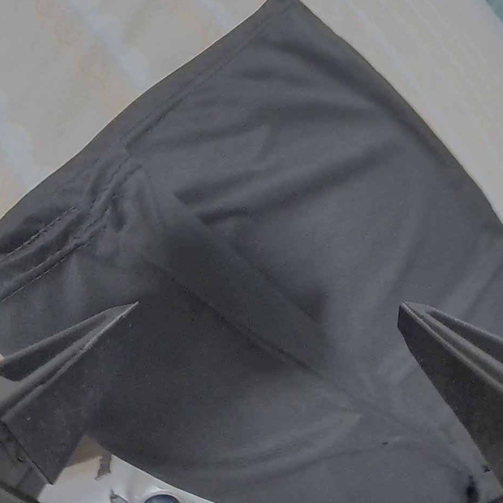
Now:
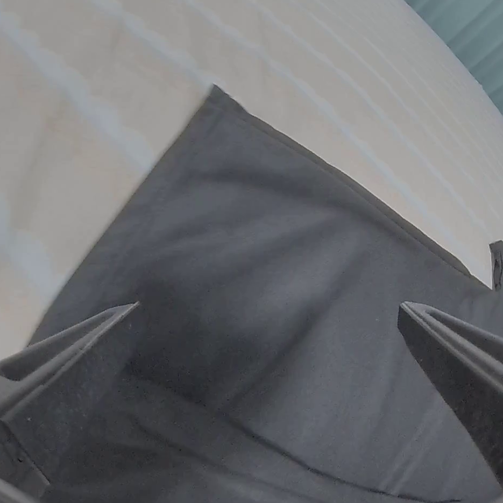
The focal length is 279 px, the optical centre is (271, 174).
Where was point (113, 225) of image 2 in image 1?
[199, 56]
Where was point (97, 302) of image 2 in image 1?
[178, 99]
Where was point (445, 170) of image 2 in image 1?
[483, 122]
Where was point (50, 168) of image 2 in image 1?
[156, 13]
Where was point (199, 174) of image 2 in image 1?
[269, 40]
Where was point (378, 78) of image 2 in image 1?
[429, 29]
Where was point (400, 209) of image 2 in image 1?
[434, 130]
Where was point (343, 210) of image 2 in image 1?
[382, 105]
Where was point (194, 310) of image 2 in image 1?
[252, 126]
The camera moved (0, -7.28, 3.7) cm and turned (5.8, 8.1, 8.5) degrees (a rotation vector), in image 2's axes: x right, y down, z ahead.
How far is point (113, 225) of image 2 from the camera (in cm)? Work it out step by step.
Match in image 1: (199, 56)
Lens distortion: too large to triangulate
Depth ≈ 12.4 cm
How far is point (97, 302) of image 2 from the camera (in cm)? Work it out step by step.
Match in image 1: (178, 99)
Lens distortion: too large to triangulate
Depth ≈ 10.4 cm
